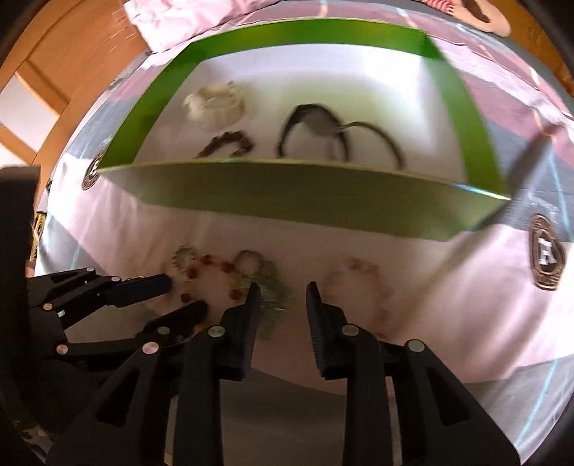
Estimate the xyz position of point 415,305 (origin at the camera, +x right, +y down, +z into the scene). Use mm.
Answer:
(87, 47, 121)

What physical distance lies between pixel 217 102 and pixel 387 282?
233 mm

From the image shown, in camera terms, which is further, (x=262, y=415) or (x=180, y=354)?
(x=262, y=415)

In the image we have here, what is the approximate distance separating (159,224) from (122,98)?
0.412 metres

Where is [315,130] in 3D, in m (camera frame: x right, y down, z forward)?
(0.027, -0.087, 0.170)

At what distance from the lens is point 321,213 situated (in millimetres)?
134

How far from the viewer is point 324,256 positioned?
0.146 metres

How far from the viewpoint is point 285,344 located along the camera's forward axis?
0.132m

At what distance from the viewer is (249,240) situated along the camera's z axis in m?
0.160

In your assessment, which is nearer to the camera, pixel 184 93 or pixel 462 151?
pixel 462 151

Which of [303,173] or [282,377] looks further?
[282,377]

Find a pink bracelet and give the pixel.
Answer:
(362, 287)

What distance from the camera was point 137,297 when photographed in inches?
5.29

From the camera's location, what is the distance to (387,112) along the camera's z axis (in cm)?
17.1

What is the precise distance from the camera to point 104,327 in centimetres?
16.4

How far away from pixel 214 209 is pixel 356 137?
5.21 inches

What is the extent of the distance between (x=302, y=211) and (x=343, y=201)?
0.104 feet

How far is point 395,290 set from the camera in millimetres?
128
